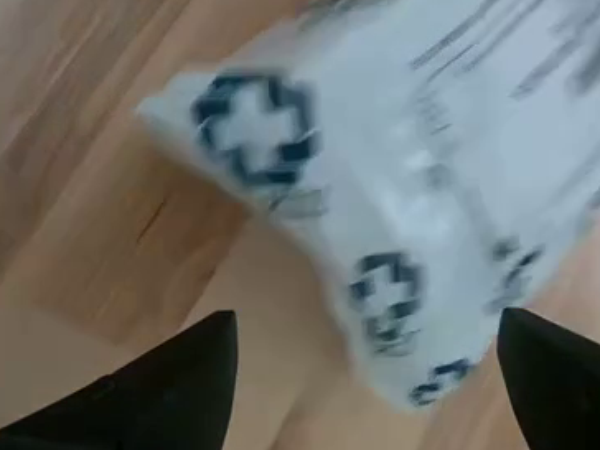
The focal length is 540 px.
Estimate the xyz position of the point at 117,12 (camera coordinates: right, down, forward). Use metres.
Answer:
(-0.043, -0.050, 0.129)

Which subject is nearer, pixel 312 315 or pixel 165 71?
pixel 165 71

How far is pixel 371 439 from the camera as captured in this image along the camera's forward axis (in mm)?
174

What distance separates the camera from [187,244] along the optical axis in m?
0.141

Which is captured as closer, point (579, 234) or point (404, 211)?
point (404, 211)

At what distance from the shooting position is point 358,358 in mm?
131

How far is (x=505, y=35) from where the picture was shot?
0.116m

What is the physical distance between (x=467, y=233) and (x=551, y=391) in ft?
0.160

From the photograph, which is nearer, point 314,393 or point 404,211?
point 404,211

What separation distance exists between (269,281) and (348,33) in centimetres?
7.5

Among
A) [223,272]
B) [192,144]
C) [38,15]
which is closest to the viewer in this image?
[192,144]

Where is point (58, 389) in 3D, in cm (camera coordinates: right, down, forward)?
(-5.9, 4.0, 13.1)

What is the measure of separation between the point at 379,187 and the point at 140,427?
6.6cm

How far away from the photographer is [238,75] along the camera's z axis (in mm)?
98

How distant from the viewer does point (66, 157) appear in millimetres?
127

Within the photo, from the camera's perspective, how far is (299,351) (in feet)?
0.521

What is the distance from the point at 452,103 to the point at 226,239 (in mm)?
69

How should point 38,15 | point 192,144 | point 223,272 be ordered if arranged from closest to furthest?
1. point 192,144
2. point 38,15
3. point 223,272

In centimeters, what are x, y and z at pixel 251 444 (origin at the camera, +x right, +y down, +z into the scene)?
(-1.4, 6.4, 15.5)

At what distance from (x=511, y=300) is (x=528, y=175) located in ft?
0.124

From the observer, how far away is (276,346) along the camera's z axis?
15.5cm

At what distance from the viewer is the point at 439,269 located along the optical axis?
0.124m

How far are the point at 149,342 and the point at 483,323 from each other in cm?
8.9
